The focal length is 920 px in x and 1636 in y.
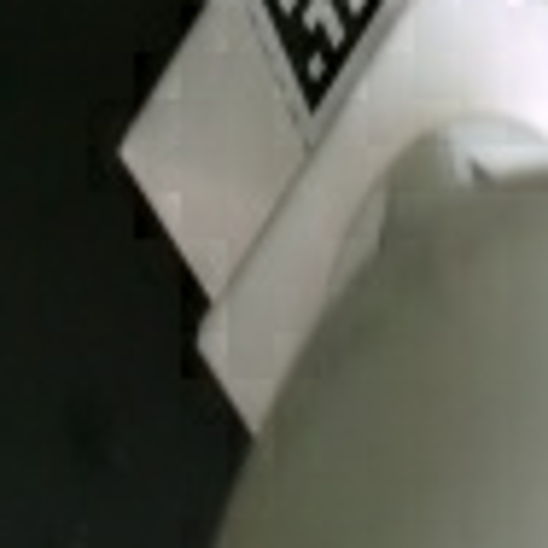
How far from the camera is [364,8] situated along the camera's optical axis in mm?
167

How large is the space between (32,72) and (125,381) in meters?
0.041

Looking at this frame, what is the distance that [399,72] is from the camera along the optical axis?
5.05 inches

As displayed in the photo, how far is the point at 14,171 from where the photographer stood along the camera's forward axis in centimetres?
19.9

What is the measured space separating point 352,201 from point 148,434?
0.293ft

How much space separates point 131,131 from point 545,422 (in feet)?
0.459

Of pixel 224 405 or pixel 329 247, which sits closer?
pixel 329 247

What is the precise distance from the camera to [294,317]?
5.33 inches

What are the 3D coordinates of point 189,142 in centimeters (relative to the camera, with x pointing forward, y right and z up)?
(18.4, -1.6, 1.4)

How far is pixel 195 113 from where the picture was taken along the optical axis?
0.602ft

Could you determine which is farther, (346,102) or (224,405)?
(224,405)

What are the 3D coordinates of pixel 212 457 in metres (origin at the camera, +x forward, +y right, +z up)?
(0.209, -0.013, -0.023)

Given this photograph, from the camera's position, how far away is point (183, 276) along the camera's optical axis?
0.202 metres

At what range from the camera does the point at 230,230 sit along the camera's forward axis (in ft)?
0.607

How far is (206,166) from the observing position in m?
0.184

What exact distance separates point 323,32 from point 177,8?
0.114 ft

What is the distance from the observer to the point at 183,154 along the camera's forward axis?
0.607 feet

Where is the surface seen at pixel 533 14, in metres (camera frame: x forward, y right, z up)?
(0.125, 0.036, 0.020)

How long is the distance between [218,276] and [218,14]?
30 millimetres

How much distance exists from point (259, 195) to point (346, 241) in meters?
0.050
